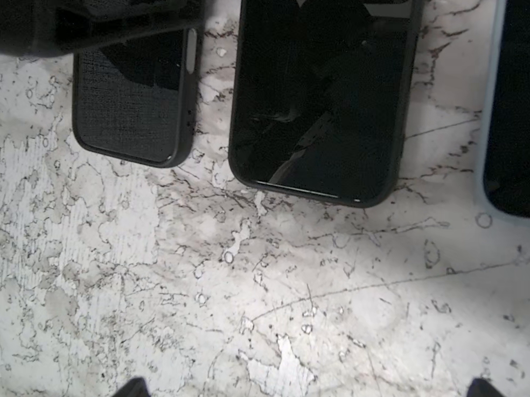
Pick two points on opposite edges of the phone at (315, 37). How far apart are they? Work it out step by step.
True span ~ 7.2 cm
Edge pixels: (239, 31), (415, 47)
Apparent span = sqrt((415 - 239)**2 + (47 - 31)**2) = 177 px
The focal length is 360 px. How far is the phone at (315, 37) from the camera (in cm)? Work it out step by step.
Depth = focal length * true span / apparent span = 360 * 7.2 / 177 = 14.6 cm
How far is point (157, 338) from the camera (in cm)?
19.2
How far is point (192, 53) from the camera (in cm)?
17.1
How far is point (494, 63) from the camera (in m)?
0.118
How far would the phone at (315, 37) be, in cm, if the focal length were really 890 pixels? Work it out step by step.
Depth = focal length * true span / apparent span = 890 * 7.2 / 177 = 36.2 cm
